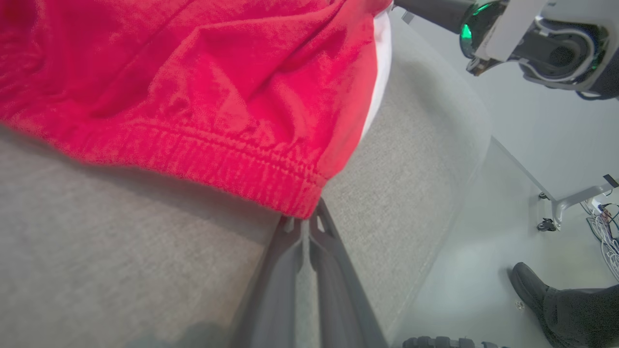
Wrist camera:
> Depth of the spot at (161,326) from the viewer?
~8.1 centimeters.
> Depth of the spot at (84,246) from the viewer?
~7.7 centimeters.
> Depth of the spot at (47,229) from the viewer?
~7.3 centimeters.
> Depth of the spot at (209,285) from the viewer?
~9.4 centimeters.
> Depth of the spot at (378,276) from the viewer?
~12.9 centimeters.
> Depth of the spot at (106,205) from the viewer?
~8.5 centimeters.
